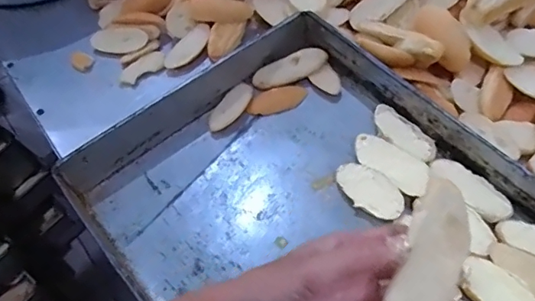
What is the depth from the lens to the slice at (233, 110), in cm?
61.1
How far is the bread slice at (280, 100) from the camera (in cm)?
62.2
